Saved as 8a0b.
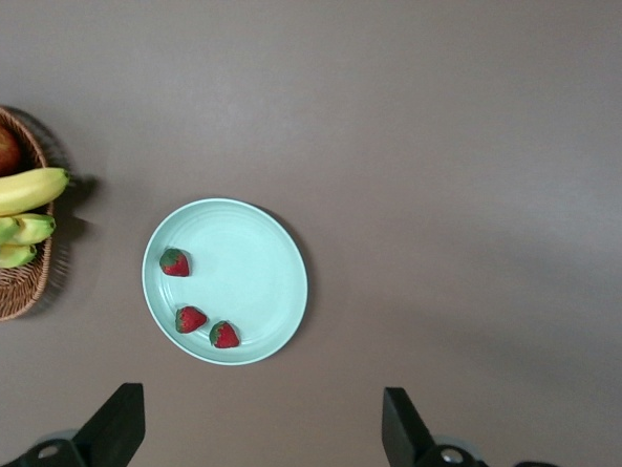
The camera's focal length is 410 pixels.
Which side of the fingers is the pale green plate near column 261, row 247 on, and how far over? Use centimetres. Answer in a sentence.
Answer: It comes to 2.2 centimetres left.
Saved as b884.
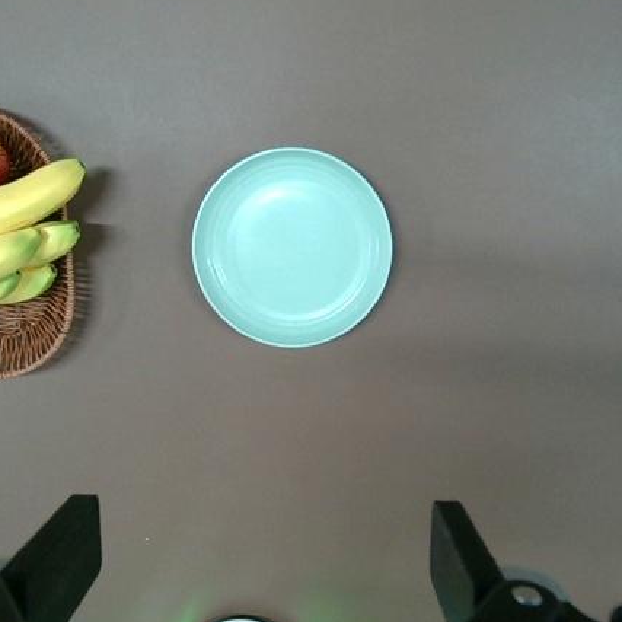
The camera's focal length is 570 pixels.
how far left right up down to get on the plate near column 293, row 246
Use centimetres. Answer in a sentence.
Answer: Move the gripper 0.1 centimetres right and 10.0 centimetres up.
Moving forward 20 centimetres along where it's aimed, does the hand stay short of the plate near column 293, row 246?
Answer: yes
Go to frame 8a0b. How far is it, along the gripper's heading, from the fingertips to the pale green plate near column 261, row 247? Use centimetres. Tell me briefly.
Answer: Roughly 31.0 centimetres ahead of the tips.
